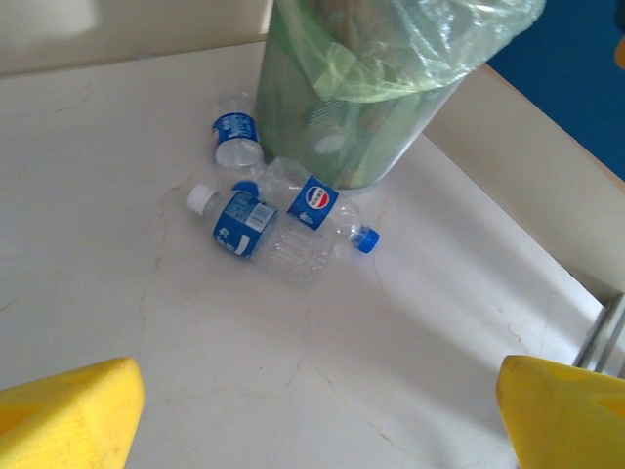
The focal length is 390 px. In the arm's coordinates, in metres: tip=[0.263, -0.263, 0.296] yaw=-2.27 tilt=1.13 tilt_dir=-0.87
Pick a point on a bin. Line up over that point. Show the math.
Bin: pixel (342, 127)
Going straight down, the gripper lands: below the image
Offset right in the image ≈ 0.084 m
Offset up in the image ≈ 0.319 m
Image right, in the arm's axes = (cos(yaw), sin(yaw)) = (cos(-2.27), sin(-2.27)) = (-0.644, -0.765)
Image up, in the arm's axes = (-sin(yaw), cos(yaw)) = (0.765, -0.644)
Move = offset right × image right + offset up × image up = 0.084 × (-0.644, -0.765) + 0.319 × (0.765, -0.644) = (0.190, -0.270) m
Goal = tip + move = (0.263, -0.263) + (0.190, -0.270) = (0.453, -0.533) m
Distance to move = √(0.190² + (-0.270)²) = 0.330 m
Lined up already (within 0.02 m)? 0.330 ≥ 0.02, so no
